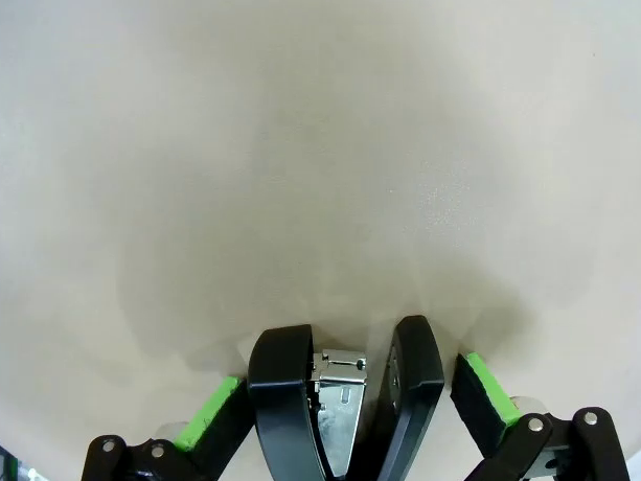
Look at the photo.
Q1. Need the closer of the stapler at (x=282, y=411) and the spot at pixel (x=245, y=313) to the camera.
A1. stapler at (x=282, y=411)

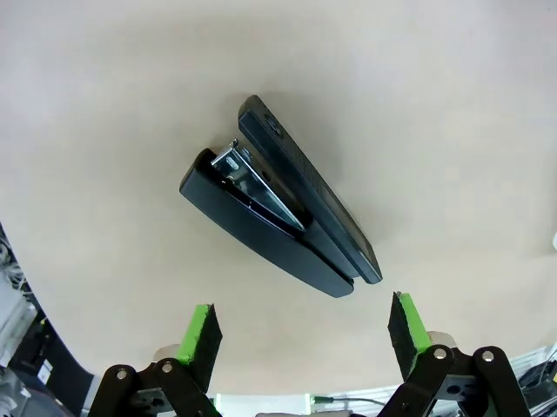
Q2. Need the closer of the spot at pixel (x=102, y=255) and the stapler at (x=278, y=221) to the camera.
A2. stapler at (x=278, y=221)

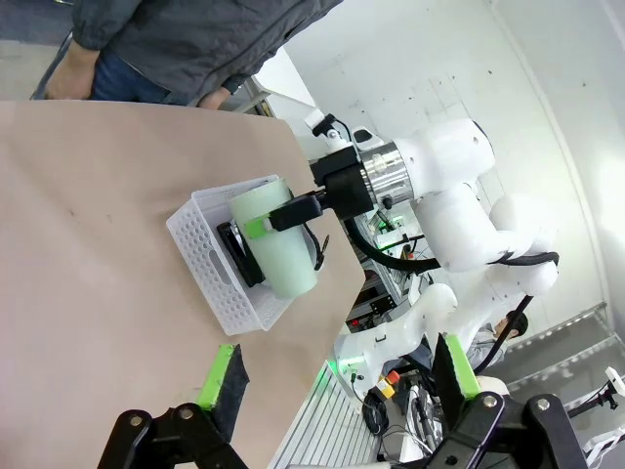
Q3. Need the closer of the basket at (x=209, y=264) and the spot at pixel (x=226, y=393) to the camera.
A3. spot at pixel (x=226, y=393)

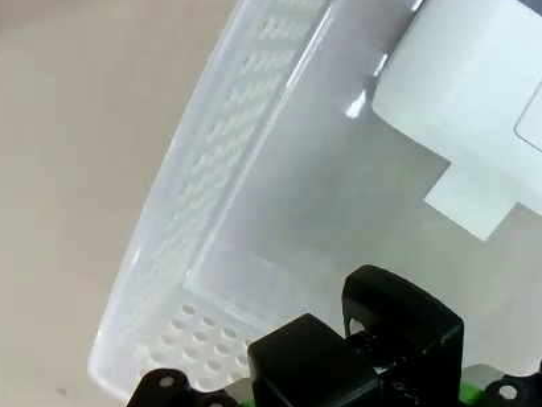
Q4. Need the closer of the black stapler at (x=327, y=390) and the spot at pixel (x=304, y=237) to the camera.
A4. black stapler at (x=327, y=390)

